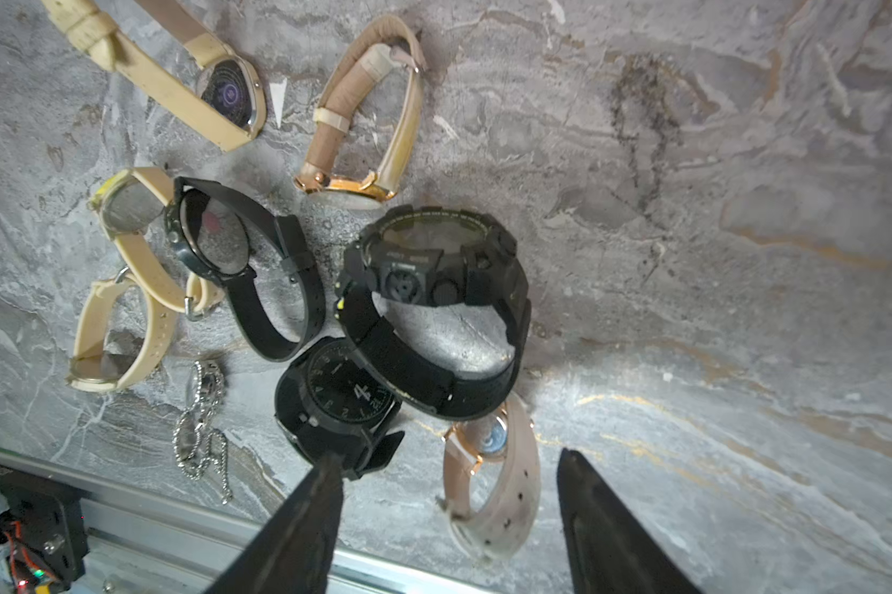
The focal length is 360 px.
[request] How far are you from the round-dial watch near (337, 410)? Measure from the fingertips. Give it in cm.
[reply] approx. 7.0 cm
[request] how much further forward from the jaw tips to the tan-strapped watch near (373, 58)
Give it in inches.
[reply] approx. 3.9 in
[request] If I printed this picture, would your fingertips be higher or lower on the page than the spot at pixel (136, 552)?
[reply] higher
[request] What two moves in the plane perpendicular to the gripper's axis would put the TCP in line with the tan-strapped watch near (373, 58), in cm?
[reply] 3.4 cm left; 9.4 cm up
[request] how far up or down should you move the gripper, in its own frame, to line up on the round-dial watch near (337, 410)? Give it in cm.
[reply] 2.5 cm down
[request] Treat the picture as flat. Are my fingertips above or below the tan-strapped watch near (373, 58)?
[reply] below
